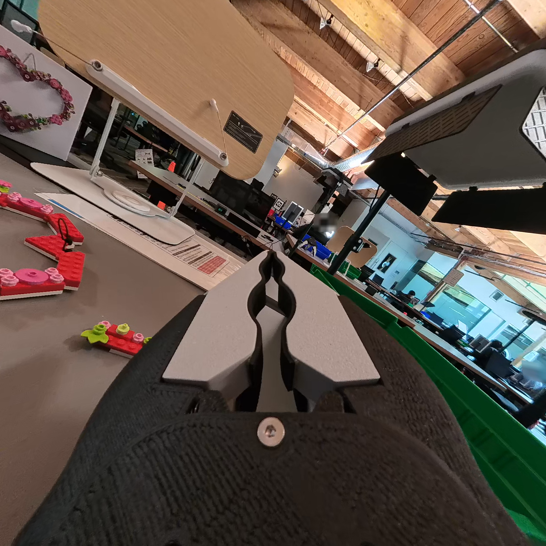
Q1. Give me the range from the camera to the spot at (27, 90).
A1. approx. 35.2 cm

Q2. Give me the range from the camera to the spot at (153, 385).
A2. approx. 6.3 cm

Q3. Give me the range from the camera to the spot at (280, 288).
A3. approx. 10.5 cm

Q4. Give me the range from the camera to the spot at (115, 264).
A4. approx. 25.0 cm

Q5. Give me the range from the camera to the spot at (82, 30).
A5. approx. 30.3 cm

